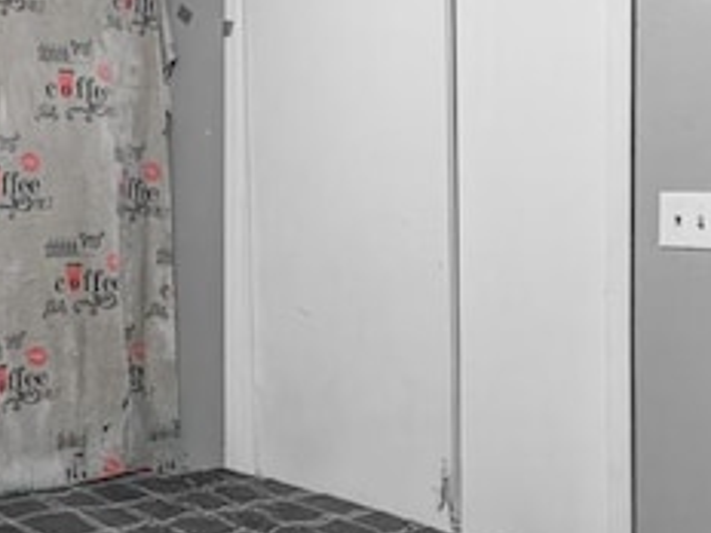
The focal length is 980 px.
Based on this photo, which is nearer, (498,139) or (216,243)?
(498,139)

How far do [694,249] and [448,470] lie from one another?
0.93 meters

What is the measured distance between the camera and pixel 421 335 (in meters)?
2.95

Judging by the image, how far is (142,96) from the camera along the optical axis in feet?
11.2

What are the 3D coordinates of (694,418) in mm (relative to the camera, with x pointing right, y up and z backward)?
(704, -323, -2433)

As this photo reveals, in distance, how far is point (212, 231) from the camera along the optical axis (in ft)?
11.2

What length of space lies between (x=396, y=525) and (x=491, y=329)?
2.37 ft

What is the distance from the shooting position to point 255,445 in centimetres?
337

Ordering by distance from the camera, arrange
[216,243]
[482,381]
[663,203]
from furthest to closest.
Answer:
[216,243]
[482,381]
[663,203]

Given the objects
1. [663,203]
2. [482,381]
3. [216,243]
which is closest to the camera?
[663,203]

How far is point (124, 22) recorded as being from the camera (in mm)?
3342

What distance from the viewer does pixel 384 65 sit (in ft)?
9.71

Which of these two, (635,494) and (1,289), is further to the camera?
(1,289)

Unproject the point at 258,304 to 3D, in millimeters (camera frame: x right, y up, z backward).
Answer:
(-331, -127, -3329)

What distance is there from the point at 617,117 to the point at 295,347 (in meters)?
1.24

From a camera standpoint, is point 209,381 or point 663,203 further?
point 209,381

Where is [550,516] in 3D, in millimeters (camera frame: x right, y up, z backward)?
(464, -632, -2772)

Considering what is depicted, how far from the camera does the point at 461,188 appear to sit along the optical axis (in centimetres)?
289

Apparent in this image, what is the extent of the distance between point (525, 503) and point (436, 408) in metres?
0.33

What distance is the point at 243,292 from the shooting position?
335 cm

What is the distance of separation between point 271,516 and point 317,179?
118 centimetres

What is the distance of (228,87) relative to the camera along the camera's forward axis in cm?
332

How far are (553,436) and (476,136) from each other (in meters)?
0.81
